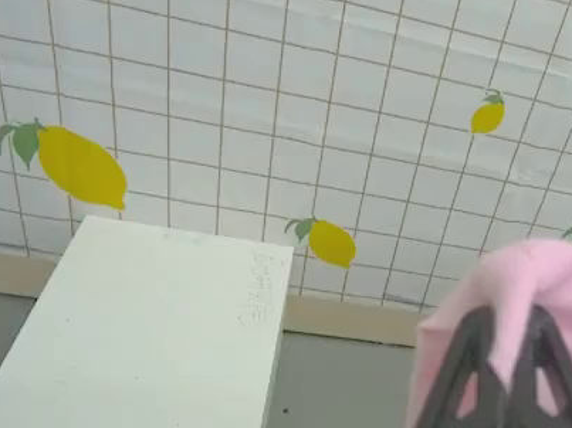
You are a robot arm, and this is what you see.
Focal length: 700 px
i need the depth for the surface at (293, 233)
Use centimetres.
79.5 centimetres
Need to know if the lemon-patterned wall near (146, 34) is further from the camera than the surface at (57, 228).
no
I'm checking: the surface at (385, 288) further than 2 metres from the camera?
no
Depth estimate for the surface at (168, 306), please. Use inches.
28.5 inches
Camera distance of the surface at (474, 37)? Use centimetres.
63.4 centimetres
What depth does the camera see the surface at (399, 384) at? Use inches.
33.1 inches
